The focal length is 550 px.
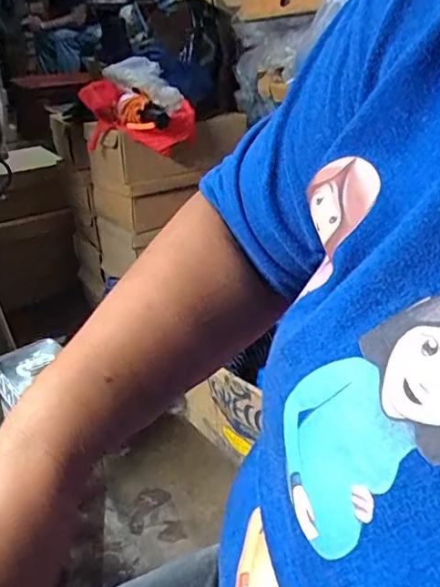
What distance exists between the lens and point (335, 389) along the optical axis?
17.5cm

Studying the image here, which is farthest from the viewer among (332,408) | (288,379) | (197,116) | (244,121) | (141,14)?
(141,14)

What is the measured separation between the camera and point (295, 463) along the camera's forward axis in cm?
18.3

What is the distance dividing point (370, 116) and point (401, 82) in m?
0.016

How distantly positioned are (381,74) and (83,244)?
1.156m

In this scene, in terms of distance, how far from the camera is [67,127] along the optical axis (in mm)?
1190

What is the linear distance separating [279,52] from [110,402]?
935mm

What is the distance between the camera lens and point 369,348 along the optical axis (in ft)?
0.564

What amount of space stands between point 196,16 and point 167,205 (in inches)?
16.64

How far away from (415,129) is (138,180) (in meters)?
0.937

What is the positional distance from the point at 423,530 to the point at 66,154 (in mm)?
1270

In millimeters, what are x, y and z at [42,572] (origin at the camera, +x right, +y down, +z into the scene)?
(-81, 127, 248)

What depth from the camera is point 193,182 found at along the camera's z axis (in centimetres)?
117.9

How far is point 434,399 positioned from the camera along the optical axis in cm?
15.7

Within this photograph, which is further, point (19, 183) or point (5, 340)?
point (19, 183)

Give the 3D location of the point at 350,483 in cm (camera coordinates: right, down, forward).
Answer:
(3.8, 5.5, 16.3)

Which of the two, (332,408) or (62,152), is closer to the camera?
(332,408)

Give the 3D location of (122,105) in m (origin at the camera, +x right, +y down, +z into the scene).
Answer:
(-0.190, -0.368, 1.053)

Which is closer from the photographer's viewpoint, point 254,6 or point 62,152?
point 254,6

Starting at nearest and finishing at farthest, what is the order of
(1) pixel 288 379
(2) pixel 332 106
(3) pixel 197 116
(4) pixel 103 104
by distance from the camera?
(1) pixel 288 379
(2) pixel 332 106
(4) pixel 103 104
(3) pixel 197 116

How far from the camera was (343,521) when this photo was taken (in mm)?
162

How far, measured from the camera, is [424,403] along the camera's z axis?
157 mm

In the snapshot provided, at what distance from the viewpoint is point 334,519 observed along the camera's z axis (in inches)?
6.48
